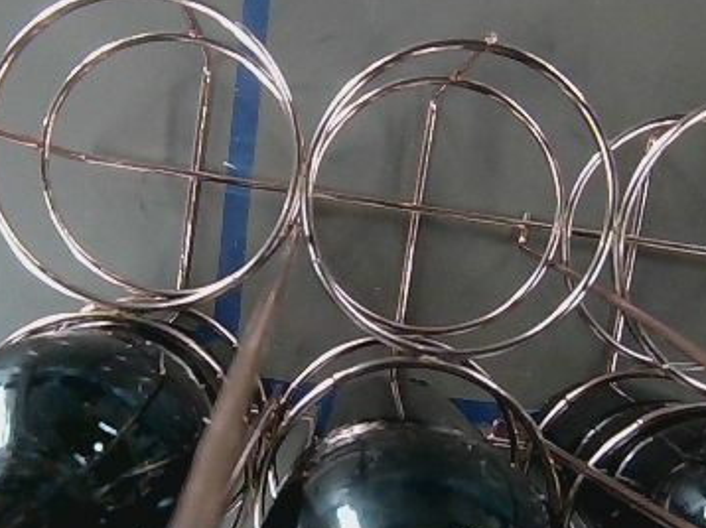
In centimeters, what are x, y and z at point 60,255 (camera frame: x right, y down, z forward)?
(-11.6, -0.3, 36.4)

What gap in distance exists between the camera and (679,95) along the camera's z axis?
364 millimetres

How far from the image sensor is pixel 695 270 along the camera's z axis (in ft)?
1.205

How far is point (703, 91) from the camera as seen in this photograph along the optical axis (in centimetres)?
36.4

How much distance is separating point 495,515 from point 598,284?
20.4cm

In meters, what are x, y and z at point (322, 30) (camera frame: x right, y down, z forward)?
(-0.012, -0.090, 0.361)

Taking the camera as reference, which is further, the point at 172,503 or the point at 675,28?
the point at 675,28

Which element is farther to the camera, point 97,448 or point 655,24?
point 655,24

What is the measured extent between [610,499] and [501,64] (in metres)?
0.185

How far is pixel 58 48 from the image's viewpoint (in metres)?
0.360

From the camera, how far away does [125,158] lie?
14.27 inches

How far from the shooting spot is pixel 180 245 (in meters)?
0.364

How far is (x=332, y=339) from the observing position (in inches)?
14.43

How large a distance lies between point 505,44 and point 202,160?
127mm

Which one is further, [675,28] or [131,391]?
[675,28]

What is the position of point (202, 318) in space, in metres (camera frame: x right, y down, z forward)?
(-0.053, 0.019, 0.319)

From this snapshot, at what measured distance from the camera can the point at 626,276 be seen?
365 mm

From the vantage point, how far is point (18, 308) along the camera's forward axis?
365mm

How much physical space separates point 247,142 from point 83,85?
6.7cm

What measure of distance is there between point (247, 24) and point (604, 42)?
139 mm

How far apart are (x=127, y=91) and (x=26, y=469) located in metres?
0.218
